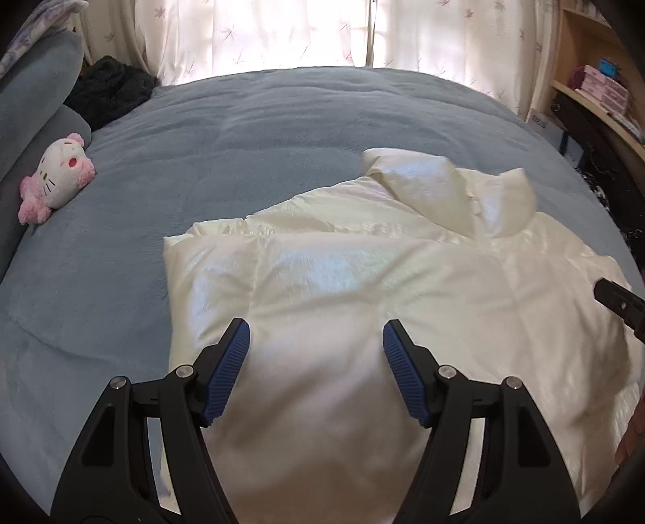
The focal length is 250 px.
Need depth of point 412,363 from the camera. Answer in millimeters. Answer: 85 mm
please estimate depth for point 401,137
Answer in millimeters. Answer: 419 mm
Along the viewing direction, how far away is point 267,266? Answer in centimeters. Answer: 15.5 cm
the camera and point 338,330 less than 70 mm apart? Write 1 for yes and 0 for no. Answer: 0
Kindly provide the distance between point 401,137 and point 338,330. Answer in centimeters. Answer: 42.5 cm
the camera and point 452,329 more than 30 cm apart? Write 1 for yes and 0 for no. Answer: 0
